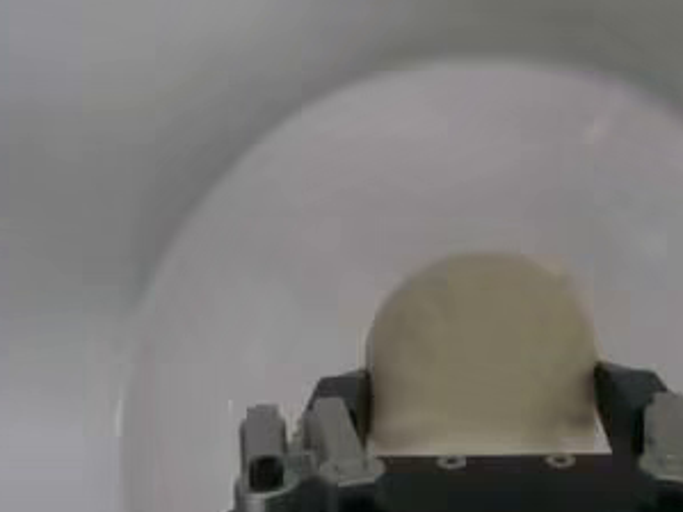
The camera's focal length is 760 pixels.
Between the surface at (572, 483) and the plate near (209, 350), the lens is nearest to the surface at (572, 483).
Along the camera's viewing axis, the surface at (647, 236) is 33.3 cm out.
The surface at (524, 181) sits 33.0 cm from the camera.
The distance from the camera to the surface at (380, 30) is 33.5 cm.
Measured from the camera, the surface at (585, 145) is 32.3 cm away.
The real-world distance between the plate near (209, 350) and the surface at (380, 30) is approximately 15.8 cm.
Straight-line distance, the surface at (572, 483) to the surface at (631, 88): 24.0 cm.
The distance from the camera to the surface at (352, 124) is 31.4 cm.
